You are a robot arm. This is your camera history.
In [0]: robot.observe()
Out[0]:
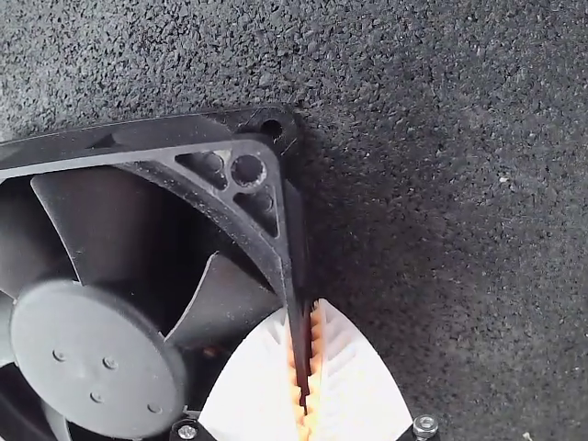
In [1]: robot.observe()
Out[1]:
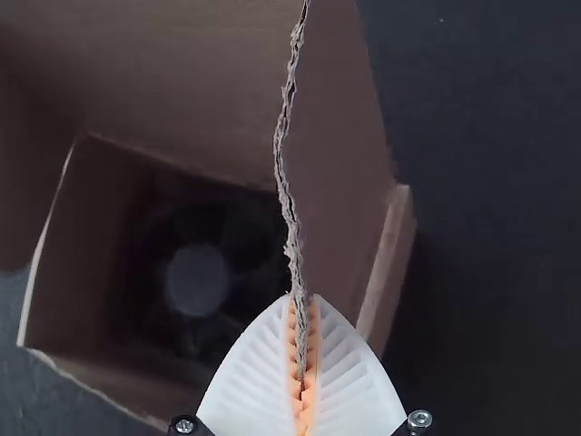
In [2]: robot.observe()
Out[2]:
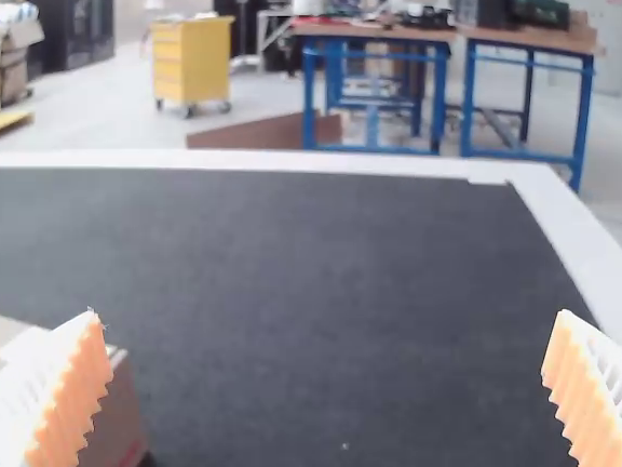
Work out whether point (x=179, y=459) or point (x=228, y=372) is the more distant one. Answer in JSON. {"value": "point (x=228, y=372)"}
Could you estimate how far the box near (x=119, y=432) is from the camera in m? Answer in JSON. {"value_m": 0.332}
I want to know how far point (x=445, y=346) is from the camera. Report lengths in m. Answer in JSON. {"value_m": 0.512}
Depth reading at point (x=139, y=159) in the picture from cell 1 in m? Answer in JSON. {"value_m": 0.273}
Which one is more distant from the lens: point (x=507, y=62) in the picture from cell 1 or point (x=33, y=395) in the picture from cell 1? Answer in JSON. {"value": "point (x=33, y=395) in the picture from cell 1"}
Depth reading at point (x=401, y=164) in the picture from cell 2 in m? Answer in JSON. {"value_m": 1.043}
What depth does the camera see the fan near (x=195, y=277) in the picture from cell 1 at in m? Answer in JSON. {"value_m": 0.270}
